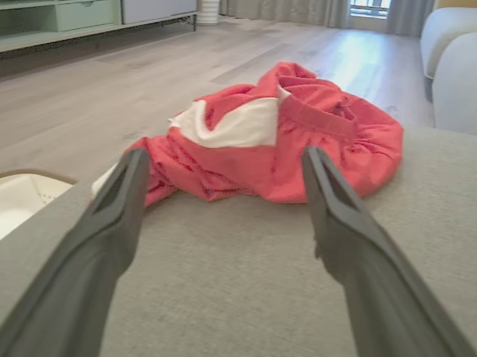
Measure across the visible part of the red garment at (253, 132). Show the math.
Real span ≈ 22.8 cm
Edges: (166, 134), (402, 131)
Span in the image = √((402 − 166)² + (134 − 131)²) = 236 px
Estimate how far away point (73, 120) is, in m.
1.418
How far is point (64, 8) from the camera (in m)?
1.950
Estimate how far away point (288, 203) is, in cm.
31.3
